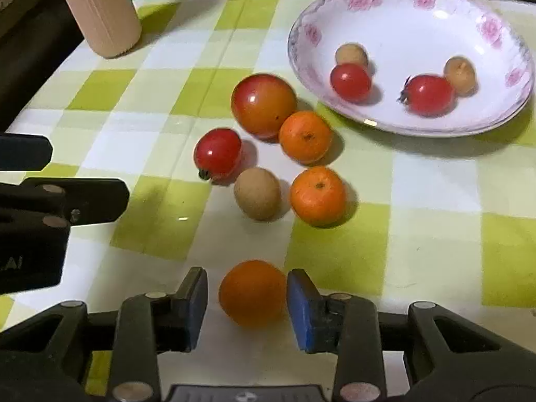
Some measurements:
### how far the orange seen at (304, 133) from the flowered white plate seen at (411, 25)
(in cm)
The flowered white plate seen at (411, 25) lies at a distance from the orange seen at (304, 133) of about 16.1 cm.

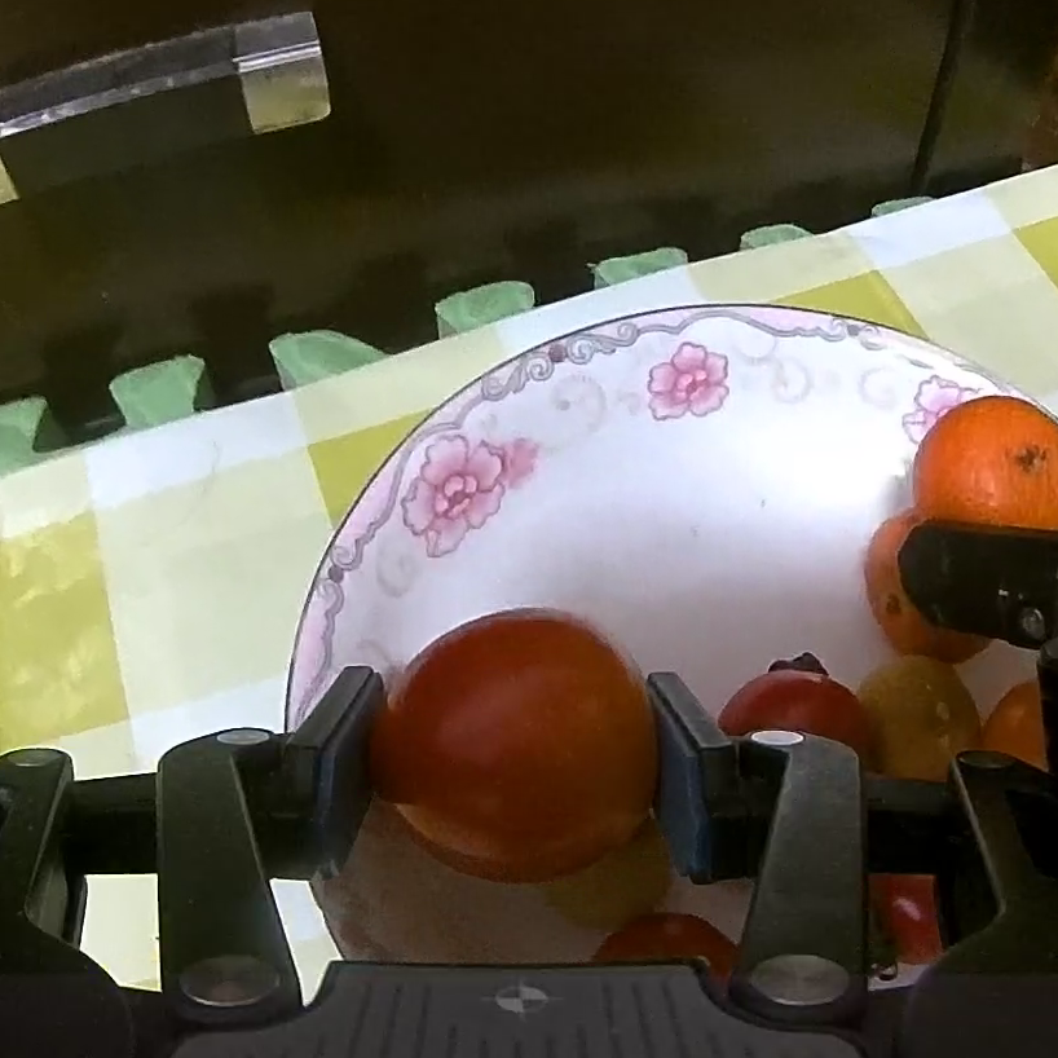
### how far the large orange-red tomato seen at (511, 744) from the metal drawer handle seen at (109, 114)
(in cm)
The metal drawer handle seen at (109, 114) lies at a distance from the large orange-red tomato seen at (511, 744) of about 14.9 cm.

